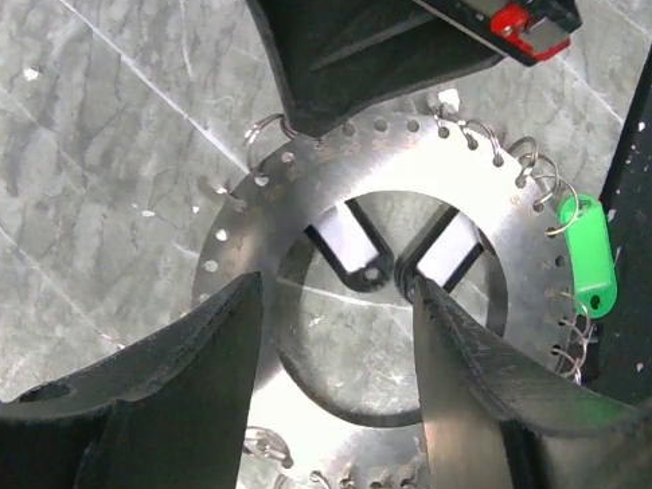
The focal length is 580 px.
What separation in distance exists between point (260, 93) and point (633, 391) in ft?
0.621

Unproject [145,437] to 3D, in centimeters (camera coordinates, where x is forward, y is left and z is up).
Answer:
(7.2, 2.2, -2.3)

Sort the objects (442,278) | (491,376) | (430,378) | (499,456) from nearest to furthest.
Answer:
(499,456)
(491,376)
(430,378)
(442,278)

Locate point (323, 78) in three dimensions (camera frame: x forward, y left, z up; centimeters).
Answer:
(16.0, 0.1, 4.6)

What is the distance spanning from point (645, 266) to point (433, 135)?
0.104m

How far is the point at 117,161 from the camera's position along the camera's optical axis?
0.221m

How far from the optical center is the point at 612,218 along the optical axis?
22.9 cm

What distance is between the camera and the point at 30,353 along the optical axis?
215 mm

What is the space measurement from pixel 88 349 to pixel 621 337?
205mm

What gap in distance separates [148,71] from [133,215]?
0.056 m

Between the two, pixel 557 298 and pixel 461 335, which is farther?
pixel 557 298

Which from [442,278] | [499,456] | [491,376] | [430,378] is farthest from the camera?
[442,278]

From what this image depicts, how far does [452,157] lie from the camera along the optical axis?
8.60 inches

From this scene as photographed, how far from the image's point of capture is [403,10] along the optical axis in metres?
0.127

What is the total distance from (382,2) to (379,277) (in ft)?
0.377

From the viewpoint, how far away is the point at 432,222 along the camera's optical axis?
226mm

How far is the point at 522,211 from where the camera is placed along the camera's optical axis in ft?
0.718

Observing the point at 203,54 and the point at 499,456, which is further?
the point at 203,54

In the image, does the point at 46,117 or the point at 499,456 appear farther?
the point at 46,117

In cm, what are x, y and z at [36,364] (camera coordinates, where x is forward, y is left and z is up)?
(21.5, 10.3, -4.3)

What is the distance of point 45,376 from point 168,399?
158 millimetres

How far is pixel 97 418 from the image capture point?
6.3 cm

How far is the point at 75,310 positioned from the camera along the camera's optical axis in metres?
0.217
